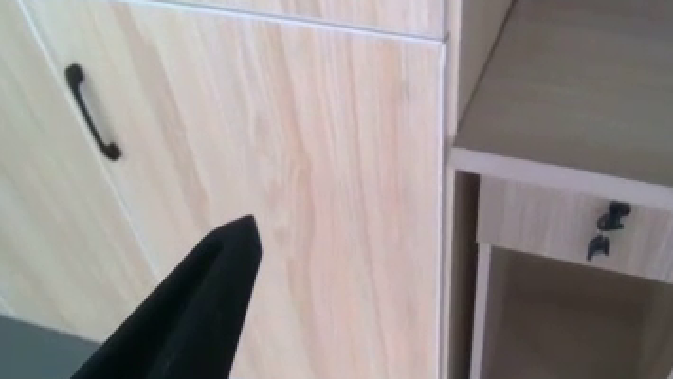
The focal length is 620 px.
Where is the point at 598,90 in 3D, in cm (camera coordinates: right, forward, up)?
(28.7, 66.4, 11.0)

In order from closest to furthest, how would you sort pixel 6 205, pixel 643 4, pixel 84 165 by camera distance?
pixel 643 4, pixel 84 165, pixel 6 205

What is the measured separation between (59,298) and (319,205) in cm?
64.2

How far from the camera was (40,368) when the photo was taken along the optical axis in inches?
49.02

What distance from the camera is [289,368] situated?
3.364ft

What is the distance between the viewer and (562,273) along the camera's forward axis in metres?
1.15

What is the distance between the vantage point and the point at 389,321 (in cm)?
84.4

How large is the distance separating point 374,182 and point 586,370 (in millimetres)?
602

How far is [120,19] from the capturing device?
0.67 metres

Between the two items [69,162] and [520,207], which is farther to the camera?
[69,162]

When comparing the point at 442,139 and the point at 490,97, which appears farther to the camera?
the point at 490,97

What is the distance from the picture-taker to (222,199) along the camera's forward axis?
792 millimetres

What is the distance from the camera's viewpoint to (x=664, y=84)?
0.66 m

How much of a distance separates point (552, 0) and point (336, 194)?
1.259 ft

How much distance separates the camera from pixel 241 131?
705 millimetres

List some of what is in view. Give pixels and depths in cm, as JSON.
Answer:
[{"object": "cabinet doors", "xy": [304, 154], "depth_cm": 69.4}]

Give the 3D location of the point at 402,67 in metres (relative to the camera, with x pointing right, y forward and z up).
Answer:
(0.062, 0.579, 0.110)

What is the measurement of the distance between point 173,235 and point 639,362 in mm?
762
